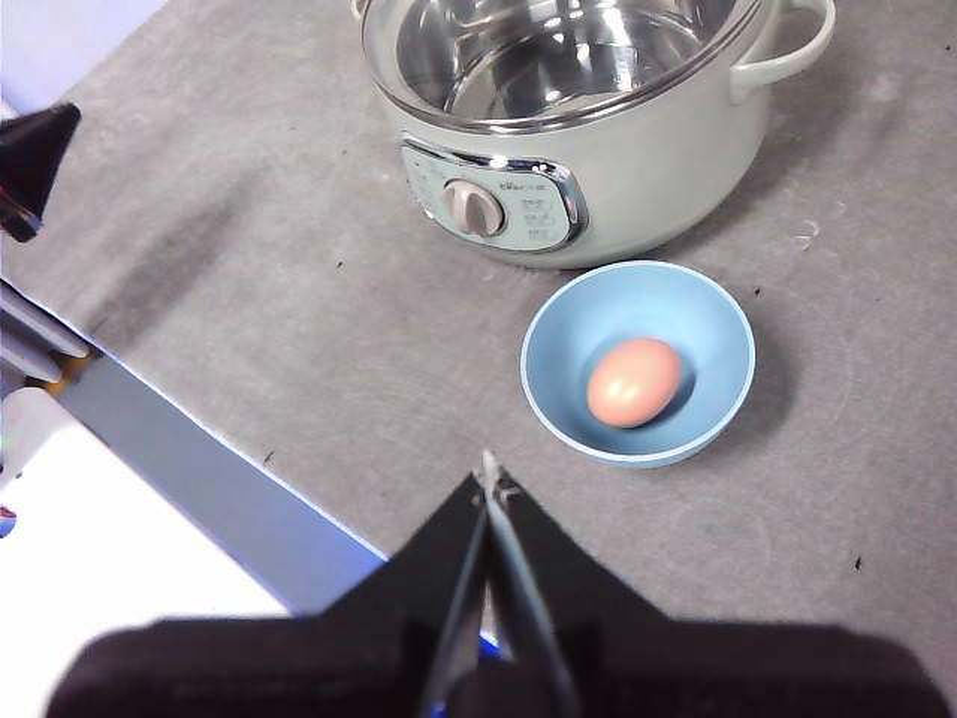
Along the camera's viewing axis, the brownish-orange egg is 36 centimetres out.
In this image, the depth of the plate is roughly 39 centimetres.
The physical width of the brownish-orange egg comes out to 4 centimetres.
